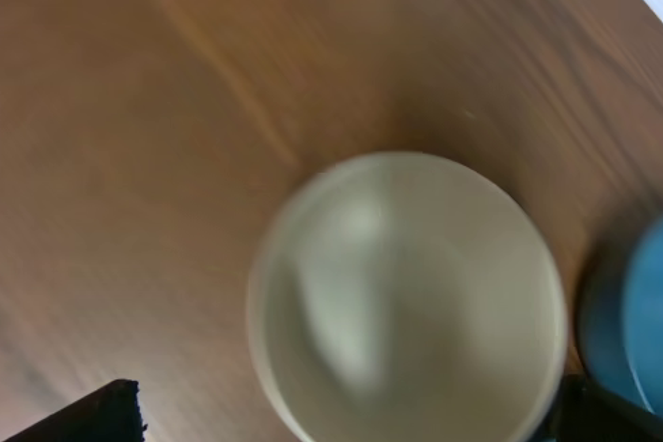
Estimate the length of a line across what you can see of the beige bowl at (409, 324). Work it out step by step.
Physical size ≈ 17.0 cm
Edge pixels: (249, 318), (565, 318)
Apparent size = 565 - 249 = 316 px
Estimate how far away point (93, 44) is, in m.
0.278
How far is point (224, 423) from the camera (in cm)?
25.6
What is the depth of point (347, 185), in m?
0.242
